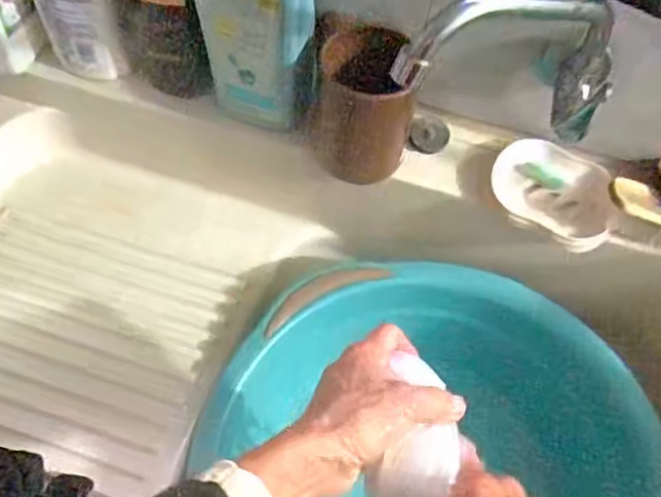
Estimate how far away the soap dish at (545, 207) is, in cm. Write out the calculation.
Opposite edges: (497, 155), (610, 225)
Physical size ≈ 11.7 cm
Size in pixels = √((610 - 497)² + (225 - 155)²) = 133 px
Focal length ≈ 650 px
Depth = focal length · physical size / size in pixels = 650 · 11.7 / 133 = 57.2 cm
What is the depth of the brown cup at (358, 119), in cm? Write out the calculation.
Opposite edges: (365, 30), (344, 181)
Physical size ≈ 13.0 cm
Size in pixels = √((365 - 344)² + (181 - 30)²) = 152 px
Depth = focal length · physical size / size in pixels = 650 · 13.0 / 152 = 55.6 cm
